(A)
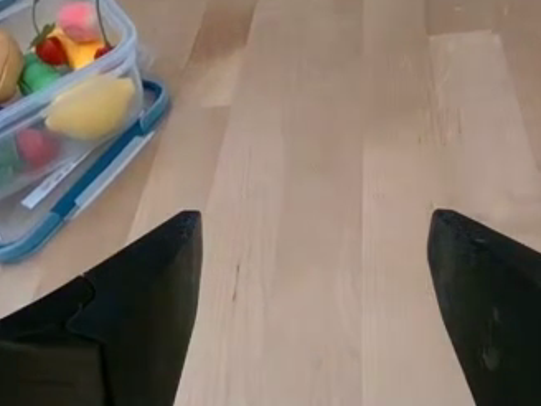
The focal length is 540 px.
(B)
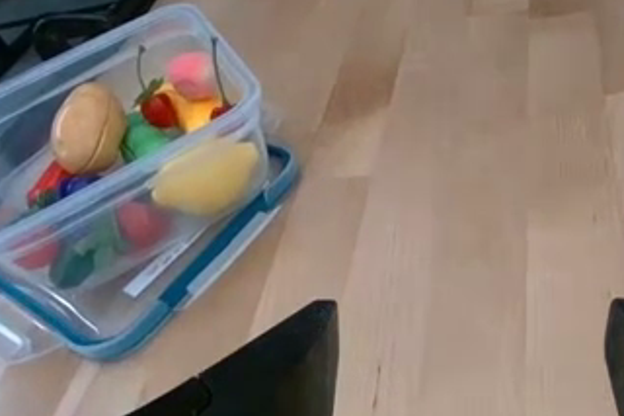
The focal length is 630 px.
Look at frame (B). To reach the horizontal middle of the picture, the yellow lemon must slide right.
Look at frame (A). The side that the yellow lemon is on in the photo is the left.
